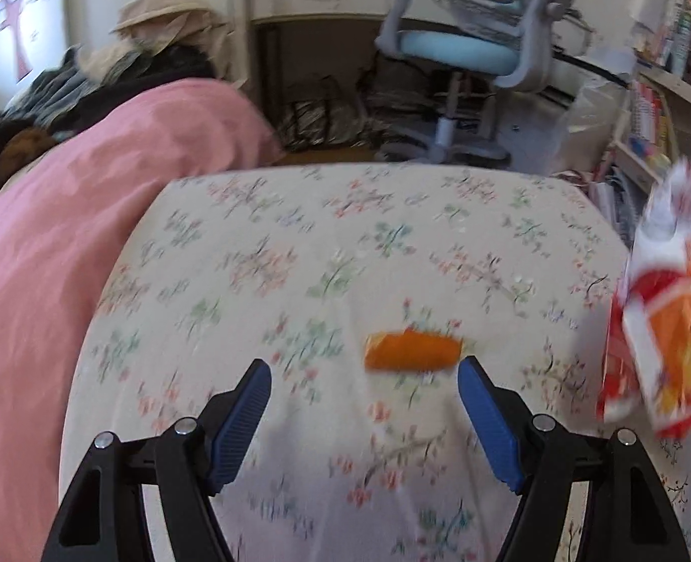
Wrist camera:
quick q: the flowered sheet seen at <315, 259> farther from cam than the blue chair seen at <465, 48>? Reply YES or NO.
NO
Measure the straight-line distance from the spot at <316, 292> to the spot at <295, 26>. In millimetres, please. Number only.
1485
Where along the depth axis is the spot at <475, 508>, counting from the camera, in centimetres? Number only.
11.4
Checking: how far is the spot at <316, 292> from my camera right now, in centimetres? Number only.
20.2
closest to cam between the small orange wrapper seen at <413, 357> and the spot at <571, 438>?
spot at <571, 438>
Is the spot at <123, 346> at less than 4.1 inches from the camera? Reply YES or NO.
NO
